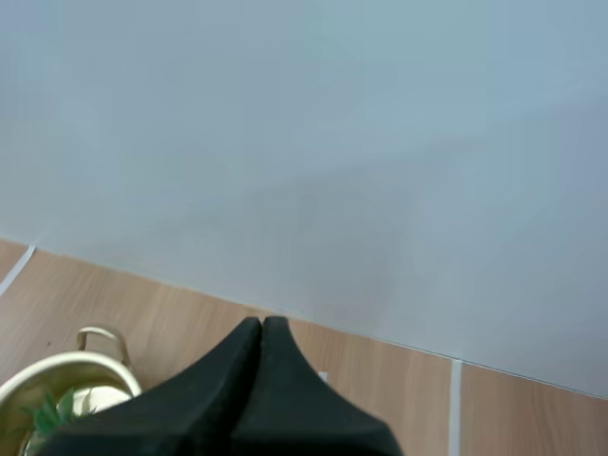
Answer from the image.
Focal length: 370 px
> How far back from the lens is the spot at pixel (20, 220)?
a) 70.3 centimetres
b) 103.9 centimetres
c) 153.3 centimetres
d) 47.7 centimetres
d
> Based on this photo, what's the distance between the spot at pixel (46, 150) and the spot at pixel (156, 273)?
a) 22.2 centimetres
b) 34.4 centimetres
a
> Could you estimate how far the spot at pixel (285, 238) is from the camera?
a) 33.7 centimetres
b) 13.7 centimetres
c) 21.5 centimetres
a
